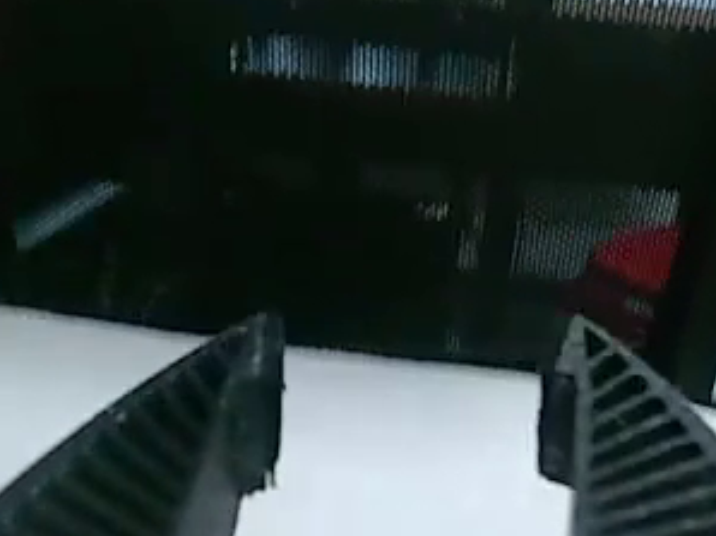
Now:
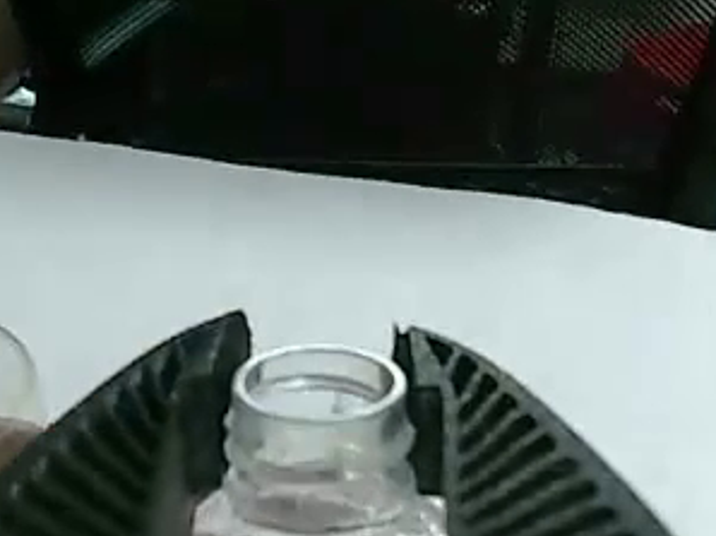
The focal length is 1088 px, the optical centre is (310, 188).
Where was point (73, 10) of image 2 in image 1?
[8, 176]
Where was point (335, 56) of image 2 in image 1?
[294, 224]
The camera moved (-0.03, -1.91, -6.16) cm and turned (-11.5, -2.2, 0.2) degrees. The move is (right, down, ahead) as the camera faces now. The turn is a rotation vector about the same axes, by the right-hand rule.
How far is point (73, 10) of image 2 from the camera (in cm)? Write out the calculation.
In image 1: (8, 176)
Lens distortion: small
With the camera's turn undone = (8, 176) rotated by (11.5, 2.2, -0.2) degrees = (46, -44)
Shift in y = -44 - 10 = -54 px
Pixels from centre = -44 - 188 = -232 px
Depth = (focal length * move down - pixels from centre * move ahead) / shift = (1088 * (-1.91) - (-232) * (-6.16)) / (-54) = (-2078.08 - 1429.12) / (-54) = -3507.2 / (-54) = 64.9 cm
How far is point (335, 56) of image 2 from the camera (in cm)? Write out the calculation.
In image 1: (294, 224)
Lens distortion: small
With the camera's turn undone = (294, 224) rotated by (11.5, 2.2, -0.2) degrees = (336, 4)
Shift in y = 4 - 56 = -52 px
Pixels from centre = 4 - 188 = -184 px
Depth = (focal length * move down - pixels from centre * move ahead) / shift = (1088 * (-1.91) - (-184) * (-6.16)) / (-52) = (-2078.08 - 1133.44) / (-52) = -3211.52 / (-52) = 61.8 cm
